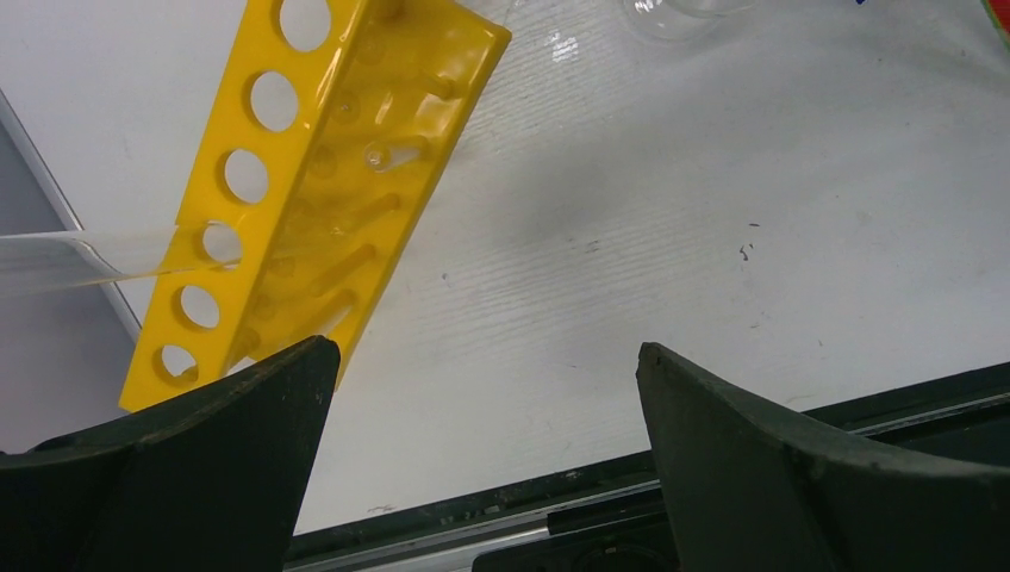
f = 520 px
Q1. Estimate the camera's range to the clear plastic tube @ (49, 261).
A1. About 6 inches

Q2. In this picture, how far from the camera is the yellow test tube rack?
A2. About 11 inches

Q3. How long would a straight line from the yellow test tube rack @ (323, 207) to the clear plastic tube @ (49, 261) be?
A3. About 5 inches

